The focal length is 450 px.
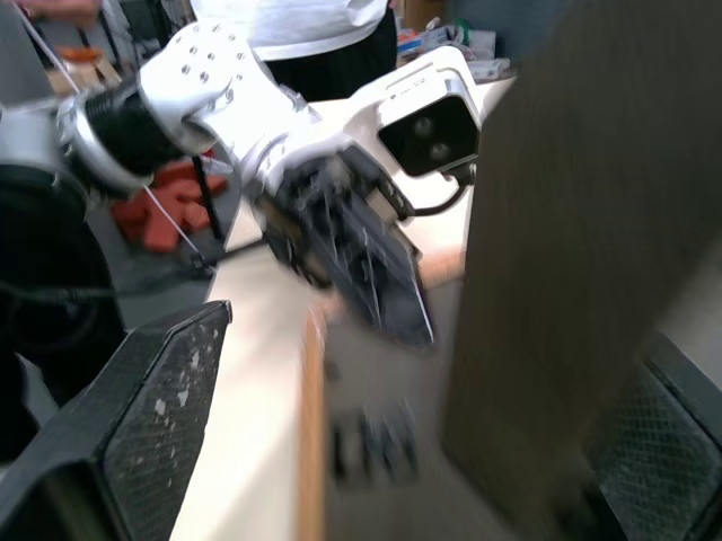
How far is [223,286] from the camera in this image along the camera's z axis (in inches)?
12.40

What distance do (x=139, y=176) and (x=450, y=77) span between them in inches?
8.17

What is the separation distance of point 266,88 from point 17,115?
0.15 meters

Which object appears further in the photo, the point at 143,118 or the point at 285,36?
the point at 285,36

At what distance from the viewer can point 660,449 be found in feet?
0.22

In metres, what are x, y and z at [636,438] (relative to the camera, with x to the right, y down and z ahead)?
(0.045, 0.027, 0.071)

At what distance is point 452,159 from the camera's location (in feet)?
0.68

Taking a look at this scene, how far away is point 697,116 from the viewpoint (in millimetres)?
64

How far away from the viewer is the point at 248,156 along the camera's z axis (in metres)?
0.22

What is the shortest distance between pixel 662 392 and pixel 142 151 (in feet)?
0.93

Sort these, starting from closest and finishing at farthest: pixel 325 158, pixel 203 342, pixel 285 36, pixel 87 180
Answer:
1. pixel 203 342
2. pixel 325 158
3. pixel 87 180
4. pixel 285 36

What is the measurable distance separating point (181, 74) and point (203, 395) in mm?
217

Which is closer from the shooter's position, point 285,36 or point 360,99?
point 360,99

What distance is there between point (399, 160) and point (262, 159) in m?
0.07

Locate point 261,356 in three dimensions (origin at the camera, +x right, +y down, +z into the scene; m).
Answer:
(-0.054, 0.050, 0.257)

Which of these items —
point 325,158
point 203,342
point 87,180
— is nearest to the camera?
point 203,342

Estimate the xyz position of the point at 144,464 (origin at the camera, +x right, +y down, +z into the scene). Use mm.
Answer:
(-29, 27, 62)

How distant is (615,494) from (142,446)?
0.08 m

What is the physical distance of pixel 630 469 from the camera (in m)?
0.07

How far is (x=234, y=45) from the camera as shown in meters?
0.24

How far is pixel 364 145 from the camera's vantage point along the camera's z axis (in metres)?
0.21

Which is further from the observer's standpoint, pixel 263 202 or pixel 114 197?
pixel 114 197

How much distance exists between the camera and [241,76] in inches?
9.43
